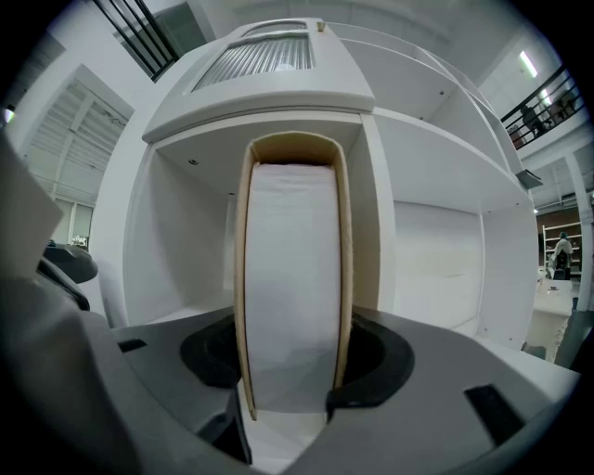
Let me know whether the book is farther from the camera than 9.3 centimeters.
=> No.
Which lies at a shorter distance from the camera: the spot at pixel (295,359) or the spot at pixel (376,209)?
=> The spot at pixel (295,359).
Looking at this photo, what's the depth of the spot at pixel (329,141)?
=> 6.0 centimeters.
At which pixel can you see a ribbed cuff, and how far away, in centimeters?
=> I can't find the ribbed cuff in this picture.
